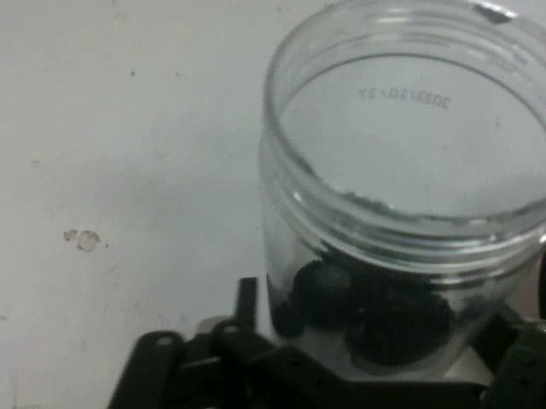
Q1. What's the as-the-crow-flies distance from point (175, 309) to point (438, 210)? [cm] Number only.
A1. 15.2

Q2. What depth would a depth sensor at the camera report for point (438, 210)? [cm] Number only.
A2. 28.7

Q3. How far from the camera would you say point (44, 37) is? [cm] Number only.
A3. 36.8

Q4. Let me know the depth of point (124, 46). [cm] Number only.
A4. 36.1

